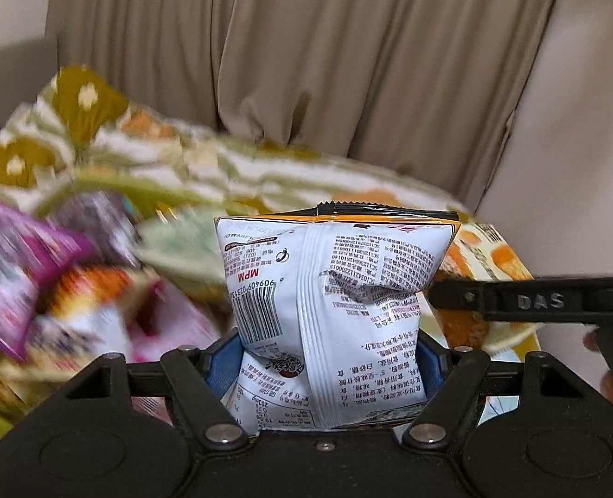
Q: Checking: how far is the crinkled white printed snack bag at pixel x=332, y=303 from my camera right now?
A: Its depth is about 4 in.
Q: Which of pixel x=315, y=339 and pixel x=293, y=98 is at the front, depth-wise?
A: The closer one is pixel x=315, y=339.
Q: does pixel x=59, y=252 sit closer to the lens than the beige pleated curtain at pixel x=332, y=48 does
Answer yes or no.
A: Yes.
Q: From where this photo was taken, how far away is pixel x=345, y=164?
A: Close to 51 in.
